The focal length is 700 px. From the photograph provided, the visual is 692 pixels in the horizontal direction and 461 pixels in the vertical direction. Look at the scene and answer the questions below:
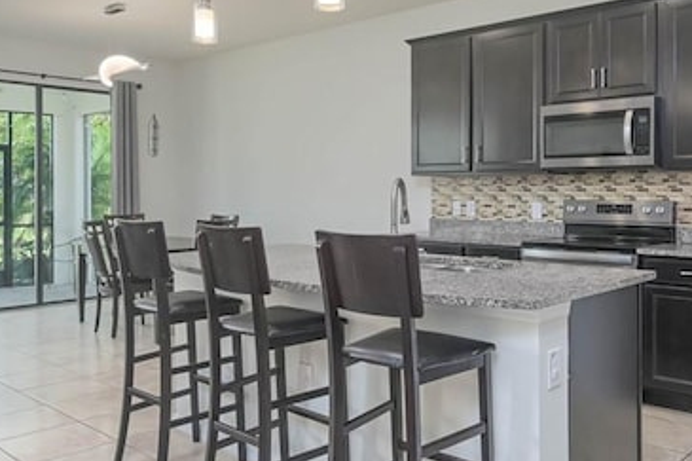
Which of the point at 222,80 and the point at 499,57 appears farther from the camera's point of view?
the point at 222,80

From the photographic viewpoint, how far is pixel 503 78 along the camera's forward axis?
189 inches

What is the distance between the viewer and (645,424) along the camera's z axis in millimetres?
3694

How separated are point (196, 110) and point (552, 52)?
15.7 feet

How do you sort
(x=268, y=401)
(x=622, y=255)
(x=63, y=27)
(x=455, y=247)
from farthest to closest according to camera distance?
(x=63, y=27)
(x=455, y=247)
(x=622, y=255)
(x=268, y=401)

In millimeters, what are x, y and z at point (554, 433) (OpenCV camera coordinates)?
(672, 648, 2272)

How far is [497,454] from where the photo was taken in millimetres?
2331

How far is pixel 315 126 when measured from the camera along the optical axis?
6657 millimetres

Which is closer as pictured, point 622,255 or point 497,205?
point 622,255

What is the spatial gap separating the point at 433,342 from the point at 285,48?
523 centimetres

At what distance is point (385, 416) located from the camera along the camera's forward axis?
2.76 metres

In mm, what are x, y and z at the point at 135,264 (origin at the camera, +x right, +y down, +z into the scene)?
(-917, 144, 3139)

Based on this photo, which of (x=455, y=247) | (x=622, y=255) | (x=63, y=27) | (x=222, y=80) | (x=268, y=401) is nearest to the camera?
(x=268, y=401)

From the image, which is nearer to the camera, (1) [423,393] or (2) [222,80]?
(1) [423,393]

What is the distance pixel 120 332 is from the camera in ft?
20.8

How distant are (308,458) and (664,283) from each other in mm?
2293

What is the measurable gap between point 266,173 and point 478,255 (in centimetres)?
320

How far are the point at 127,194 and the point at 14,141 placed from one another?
1243mm

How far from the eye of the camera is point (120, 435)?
3.30 meters

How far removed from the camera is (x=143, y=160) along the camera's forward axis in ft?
26.6

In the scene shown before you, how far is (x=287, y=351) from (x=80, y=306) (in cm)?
420

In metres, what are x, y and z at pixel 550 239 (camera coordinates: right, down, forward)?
(1.35, 0.06, 4.57)

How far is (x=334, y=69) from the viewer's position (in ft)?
21.2
